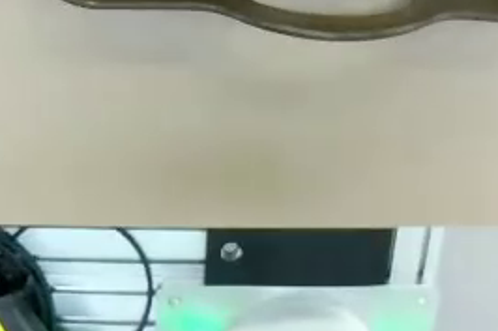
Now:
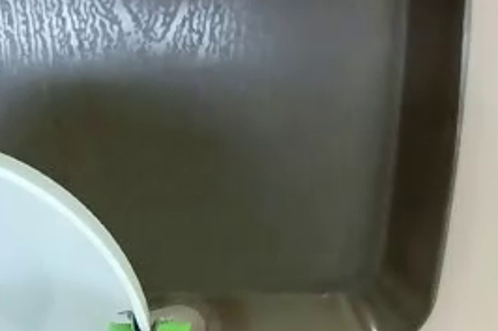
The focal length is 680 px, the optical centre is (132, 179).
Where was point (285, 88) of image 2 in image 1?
out of view
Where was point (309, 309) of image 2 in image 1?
out of view
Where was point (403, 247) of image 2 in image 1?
out of view
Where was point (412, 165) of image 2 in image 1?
out of view
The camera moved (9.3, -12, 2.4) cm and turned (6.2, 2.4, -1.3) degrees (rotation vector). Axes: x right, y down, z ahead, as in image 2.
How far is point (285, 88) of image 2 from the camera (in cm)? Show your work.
In image 1: out of view, so can't triangulate
Depth ≈ 27.9 cm
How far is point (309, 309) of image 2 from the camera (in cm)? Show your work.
In image 1: out of view, so can't triangulate
Depth ≈ 30.1 cm
